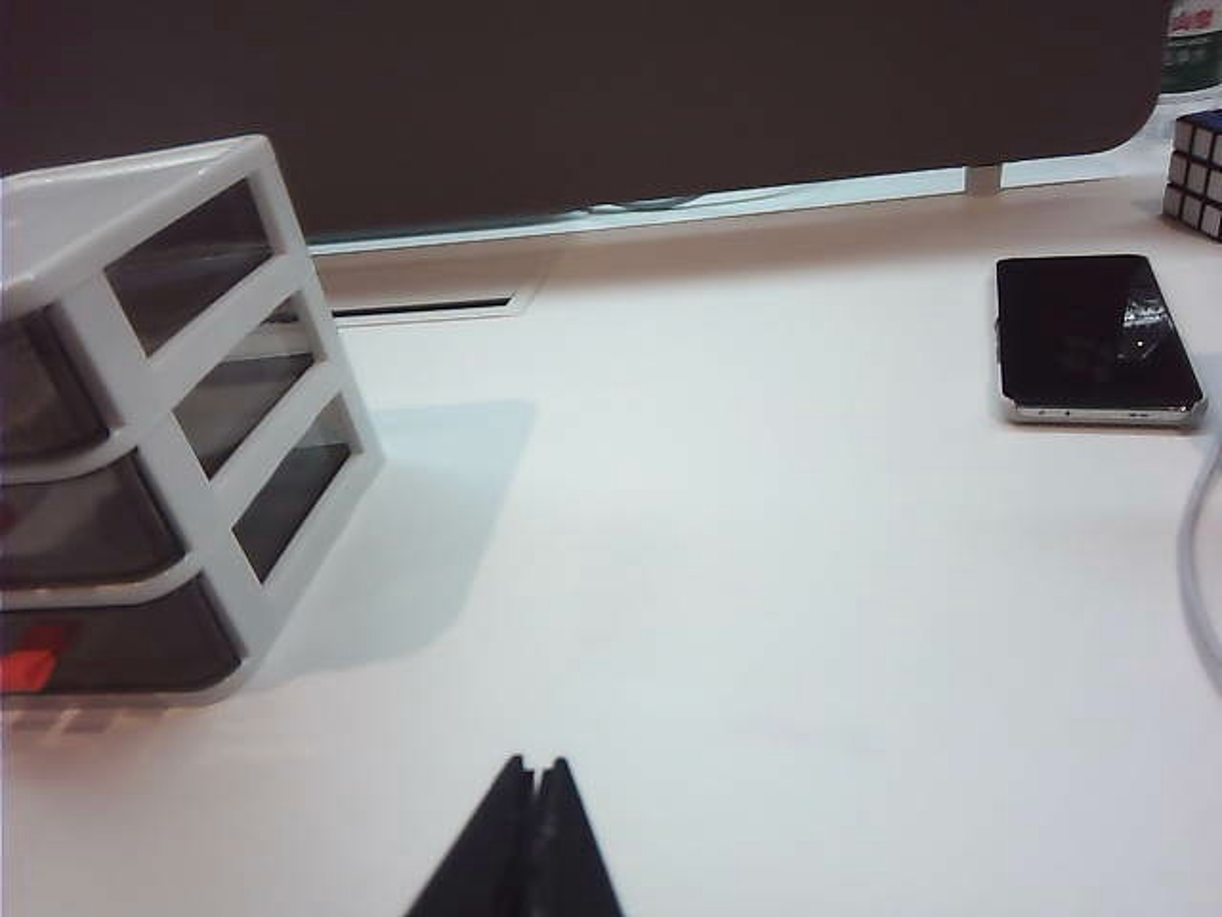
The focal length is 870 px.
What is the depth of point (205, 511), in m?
0.299
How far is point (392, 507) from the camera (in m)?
0.403
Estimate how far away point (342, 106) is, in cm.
65.0
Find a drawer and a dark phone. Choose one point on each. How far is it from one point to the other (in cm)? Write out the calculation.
Drawer: at (155, 423), depth ≈ 27.7 cm
Dark phone: at (1093, 339), depth ≈ 41.2 cm
Difference across the image ≈ 37.3 cm
Depth difference = 41.2 − 27.7 = 13.5 cm
Distance = √(difference across the image² + depth difference²) = √(37.3² + 13.5²) = 39.7 cm
